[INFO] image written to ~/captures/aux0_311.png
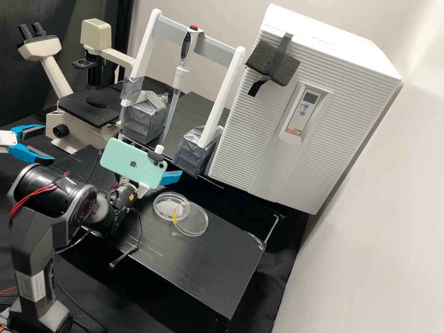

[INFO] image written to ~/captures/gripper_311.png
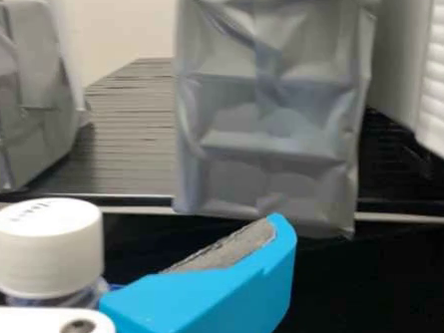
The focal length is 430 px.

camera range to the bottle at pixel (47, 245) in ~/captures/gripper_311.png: 15 cm
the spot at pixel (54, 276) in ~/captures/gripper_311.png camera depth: 16 cm
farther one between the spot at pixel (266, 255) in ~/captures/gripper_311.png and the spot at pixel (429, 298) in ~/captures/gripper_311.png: the spot at pixel (429, 298) in ~/captures/gripper_311.png
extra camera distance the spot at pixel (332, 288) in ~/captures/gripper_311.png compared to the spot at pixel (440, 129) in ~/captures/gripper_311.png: 18 cm
